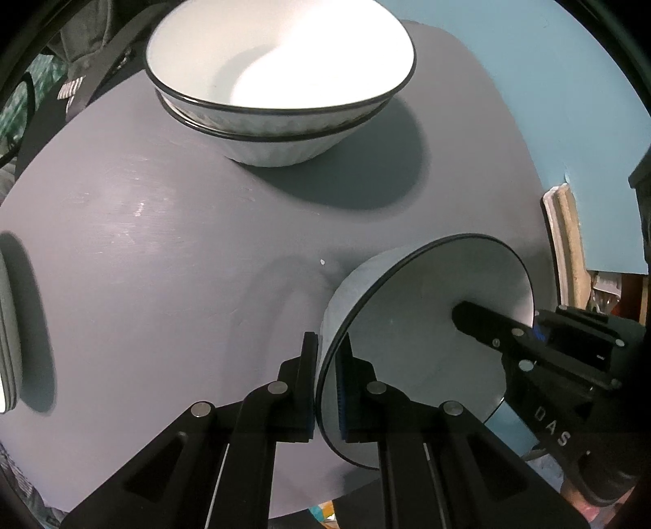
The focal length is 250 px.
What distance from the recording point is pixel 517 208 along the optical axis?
0.177 m

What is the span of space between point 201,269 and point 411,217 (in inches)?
5.17

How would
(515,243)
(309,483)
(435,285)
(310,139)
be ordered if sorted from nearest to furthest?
(310,139)
(435,285)
(309,483)
(515,243)

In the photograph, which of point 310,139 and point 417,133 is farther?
point 417,133

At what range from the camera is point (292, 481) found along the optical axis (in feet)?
0.470

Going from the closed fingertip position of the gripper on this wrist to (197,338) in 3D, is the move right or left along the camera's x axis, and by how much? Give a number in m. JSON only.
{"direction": "left", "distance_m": 0.072}

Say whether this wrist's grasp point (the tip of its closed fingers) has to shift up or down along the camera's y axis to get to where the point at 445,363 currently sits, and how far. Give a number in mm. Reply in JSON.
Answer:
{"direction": "down", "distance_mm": 19}

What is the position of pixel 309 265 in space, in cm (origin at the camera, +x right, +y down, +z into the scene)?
(-0.8, -0.5, 14.0)

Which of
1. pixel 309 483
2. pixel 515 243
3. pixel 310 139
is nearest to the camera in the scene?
pixel 310 139

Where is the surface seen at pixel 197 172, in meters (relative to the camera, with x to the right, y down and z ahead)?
(-0.073, -0.059, 0.123)

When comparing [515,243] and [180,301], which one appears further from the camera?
[515,243]

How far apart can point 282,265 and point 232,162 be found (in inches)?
2.64

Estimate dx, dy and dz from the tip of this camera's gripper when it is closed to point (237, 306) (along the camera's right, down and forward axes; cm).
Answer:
(-4.8, -1.7, 0.1)

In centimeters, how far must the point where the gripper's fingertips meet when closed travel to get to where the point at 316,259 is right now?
4.4

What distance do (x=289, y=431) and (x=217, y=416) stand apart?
0.024 meters

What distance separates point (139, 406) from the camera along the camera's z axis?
0.118 metres

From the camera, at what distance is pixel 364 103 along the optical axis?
0.210ft

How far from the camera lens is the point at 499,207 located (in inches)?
6.72

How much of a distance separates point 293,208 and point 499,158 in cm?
19.6

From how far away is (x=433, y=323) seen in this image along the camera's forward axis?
0.129 meters

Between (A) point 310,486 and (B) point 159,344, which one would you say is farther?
(A) point 310,486

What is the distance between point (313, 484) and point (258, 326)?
143 mm

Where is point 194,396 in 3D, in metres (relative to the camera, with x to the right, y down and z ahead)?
(-0.081, 0.077, 0.127)

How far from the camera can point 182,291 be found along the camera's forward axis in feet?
0.408

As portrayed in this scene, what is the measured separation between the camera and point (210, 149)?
12.3cm

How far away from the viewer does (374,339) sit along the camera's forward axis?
0.126 metres

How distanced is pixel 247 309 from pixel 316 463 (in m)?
0.128
